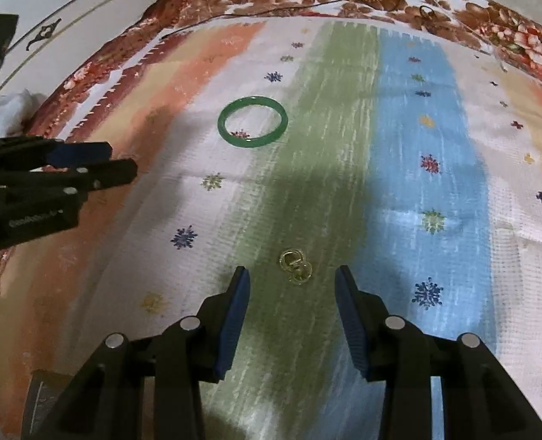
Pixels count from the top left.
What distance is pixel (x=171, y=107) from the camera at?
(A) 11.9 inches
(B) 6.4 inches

A

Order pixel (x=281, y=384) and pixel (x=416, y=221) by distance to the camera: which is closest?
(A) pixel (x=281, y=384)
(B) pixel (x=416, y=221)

A

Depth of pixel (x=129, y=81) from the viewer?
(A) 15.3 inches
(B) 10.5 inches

A

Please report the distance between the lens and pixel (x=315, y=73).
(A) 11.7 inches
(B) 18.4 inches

A

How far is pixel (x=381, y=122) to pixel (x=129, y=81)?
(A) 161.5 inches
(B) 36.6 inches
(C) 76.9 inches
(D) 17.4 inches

D

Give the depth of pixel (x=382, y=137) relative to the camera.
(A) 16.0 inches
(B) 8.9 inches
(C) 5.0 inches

B

